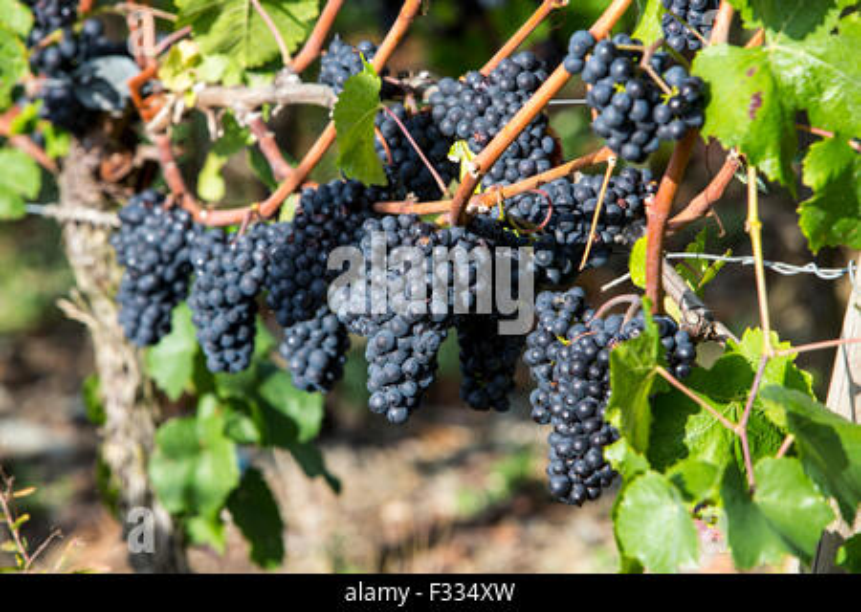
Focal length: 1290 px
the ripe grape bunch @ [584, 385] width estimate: 4.1 inches
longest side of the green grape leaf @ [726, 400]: 4.6 inches
